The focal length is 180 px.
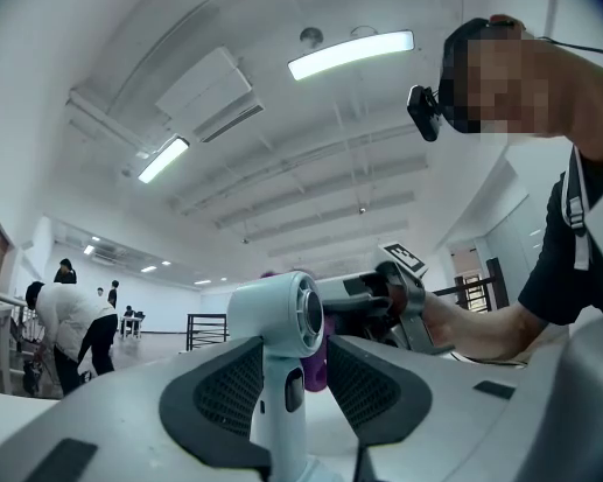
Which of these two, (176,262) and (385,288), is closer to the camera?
(385,288)

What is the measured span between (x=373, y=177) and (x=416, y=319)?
148.95 inches

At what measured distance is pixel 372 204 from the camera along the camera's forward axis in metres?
4.270

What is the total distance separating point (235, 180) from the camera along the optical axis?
302.7cm

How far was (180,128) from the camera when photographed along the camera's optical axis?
4.876 feet

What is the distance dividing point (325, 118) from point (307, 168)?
1.041 metres

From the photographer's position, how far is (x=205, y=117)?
1459 millimetres

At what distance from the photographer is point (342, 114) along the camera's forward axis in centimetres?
228.5

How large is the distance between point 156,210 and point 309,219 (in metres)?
3.633

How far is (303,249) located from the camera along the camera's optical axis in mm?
5761

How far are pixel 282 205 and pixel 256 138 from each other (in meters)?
1.673

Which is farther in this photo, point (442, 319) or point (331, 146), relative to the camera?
point (331, 146)

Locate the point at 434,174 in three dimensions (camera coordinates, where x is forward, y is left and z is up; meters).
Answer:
(3.248, -2.852, 1.461)

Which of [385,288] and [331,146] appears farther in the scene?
[331,146]

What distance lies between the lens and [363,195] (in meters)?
4.041

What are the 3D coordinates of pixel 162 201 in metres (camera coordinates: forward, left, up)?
(3.223, 3.004, 0.915)

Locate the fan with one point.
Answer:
[278,353]

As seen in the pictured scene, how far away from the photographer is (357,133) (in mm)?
2502
